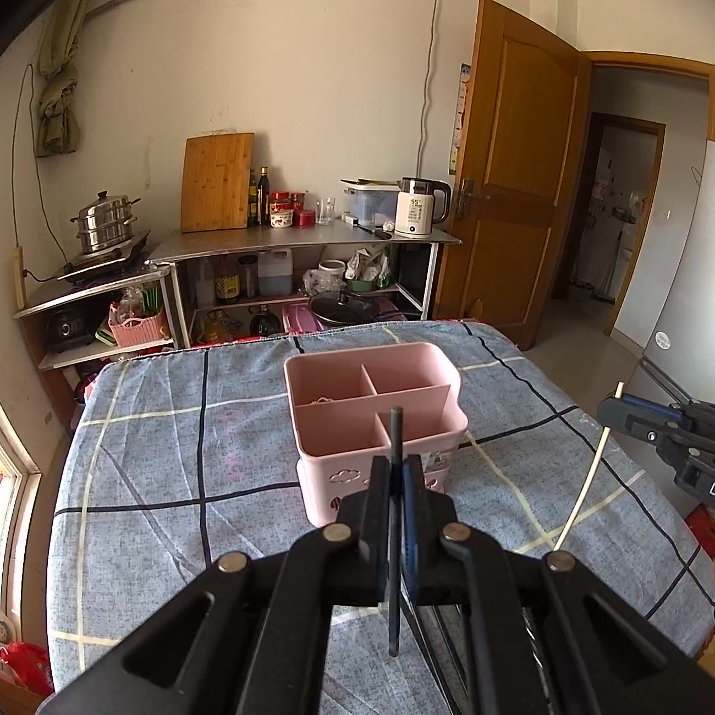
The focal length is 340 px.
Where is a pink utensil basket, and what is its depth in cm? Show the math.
Pixel: (360, 385)
Endpoints: (296, 442), (467, 420)
Size in pixels = √((467 - 296)² + (442 - 420)²) = 172 px
Actual size ≈ 15.3 cm
Depth = focal length × actual size / size in pixels = 340 × 15.3 / 172 = 30.2 cm
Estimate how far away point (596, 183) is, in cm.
264.0
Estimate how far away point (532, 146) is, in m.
1.247
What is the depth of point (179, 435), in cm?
36.5
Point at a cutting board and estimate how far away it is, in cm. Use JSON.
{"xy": [216, 160], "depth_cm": 106.3}
